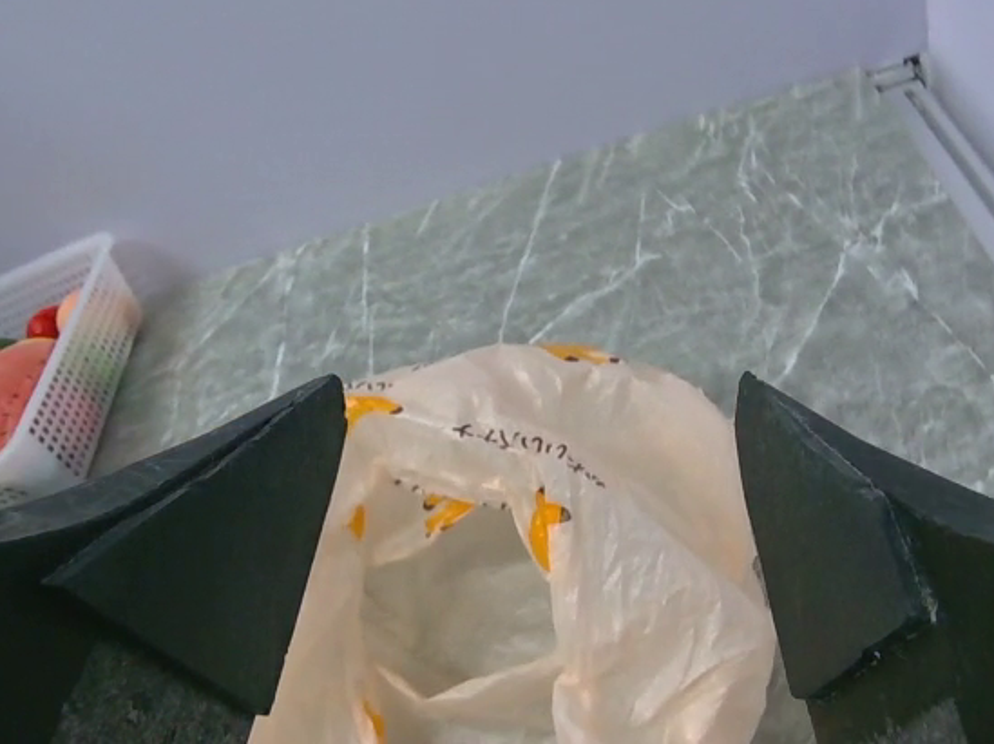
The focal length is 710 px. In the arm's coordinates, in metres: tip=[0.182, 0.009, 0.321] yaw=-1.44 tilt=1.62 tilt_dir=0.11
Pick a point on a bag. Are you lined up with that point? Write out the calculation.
Bag: pixel (529, 600)
Where the gripper would land, going straight down: (728, 674)
Gap right in the image ≈ -0.139 m
Gap up in the image ≈ 0.088 m
Image right, in the arm's axes = (cos(yaw), sin(yaw)) = (cos(-1.44), sin(-1.44)) = (0.130, -0.991)
Image up, in the arm's axes = (-sin(yaw), cos(yaw)) = (0.991, 0.130)
Move = gap right × image right + gap up × image up = -0.139 × (0.130, -0.991) + 0.088 × (0.991, 0.130) = (0.069, 0.149) m
Target = tip + move = (0.182, 0.009) + (0.069, 0.149) = (0.251, 0.158) m
Length of the move = √(0.069² + 0.149²) = 0.164 m
Lined up (within 0.02 m)? 0.164 ≥ 0.02, so no
